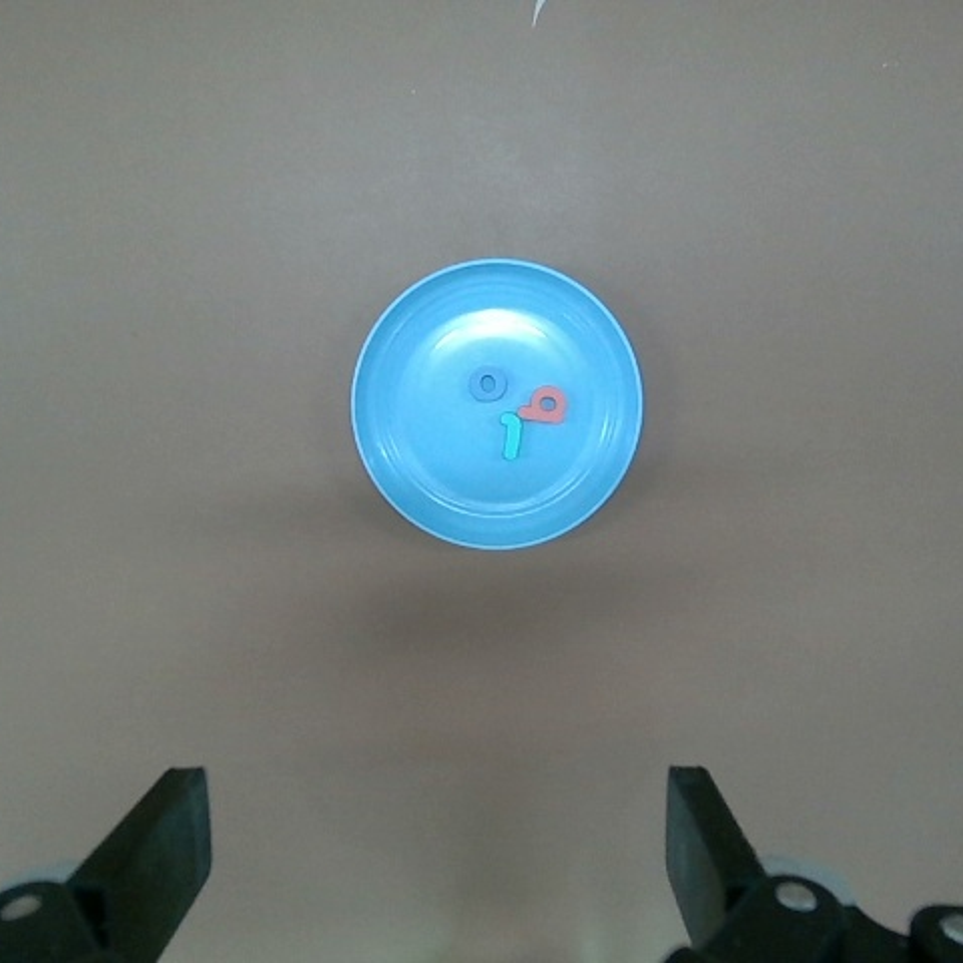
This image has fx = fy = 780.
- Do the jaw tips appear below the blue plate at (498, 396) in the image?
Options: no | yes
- yes
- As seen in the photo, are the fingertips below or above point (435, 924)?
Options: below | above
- above
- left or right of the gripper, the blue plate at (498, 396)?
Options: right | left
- right
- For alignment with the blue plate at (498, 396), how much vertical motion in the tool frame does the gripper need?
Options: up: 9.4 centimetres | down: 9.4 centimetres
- up: 9.4 centimetres
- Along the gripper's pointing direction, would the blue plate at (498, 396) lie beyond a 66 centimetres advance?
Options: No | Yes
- No
